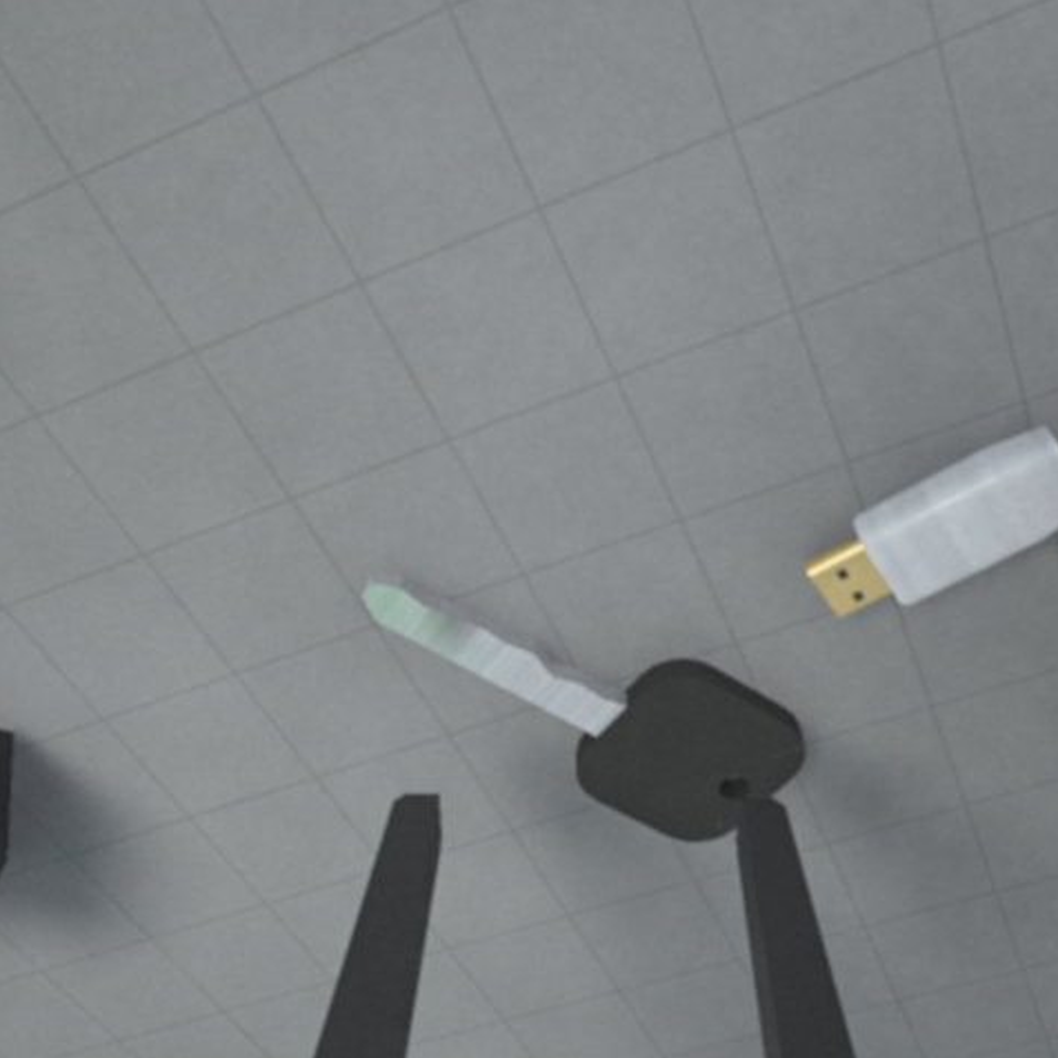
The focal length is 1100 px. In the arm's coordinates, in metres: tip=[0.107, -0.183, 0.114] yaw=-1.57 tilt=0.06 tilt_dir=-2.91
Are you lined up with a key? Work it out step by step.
Key: pixel (632, 736)
Where the gripper would land: (589, 711)
Offset right in the image ≈ 0.005 m
Offset up in the image ≈ -0.004 m
Image right, in the arm's axes = (cos(yaw), sin(yaw)) = (cos(-1.57), sin(-1.57)) = (0.001, -1.000)
Image up, in the arm's axes = (-sin(yaw), cos(yaw)) = (1.000, 0.001)
Move = offset right × image right + offset up × image up = 0.005 × (0.001, -1.000) + (-0.004) × (1.000, 0.001) = (-0.004, -0.005) m
Target = tip + move = (0.107, -0.183) + (-0.004, -0.005) = (0.103, -0.188) m
Distance to move = √((-0.004)² + (-0.005)²) = 0.006 m
Lined up (within 0.02 m)? 0.006 < 0.02, so yes
